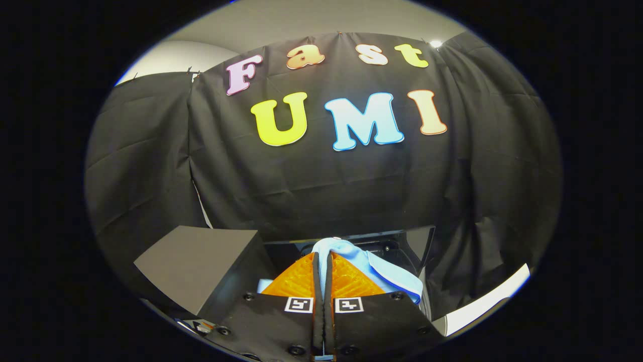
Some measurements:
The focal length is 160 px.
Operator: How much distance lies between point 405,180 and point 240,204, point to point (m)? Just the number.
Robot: 0.926
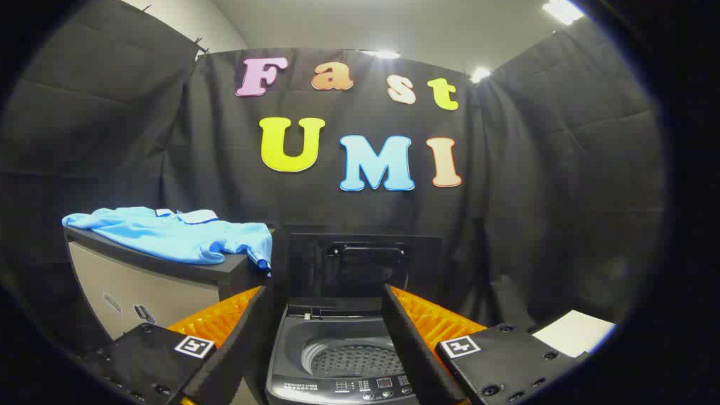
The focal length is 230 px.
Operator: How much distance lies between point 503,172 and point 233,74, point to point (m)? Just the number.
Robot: 1.572
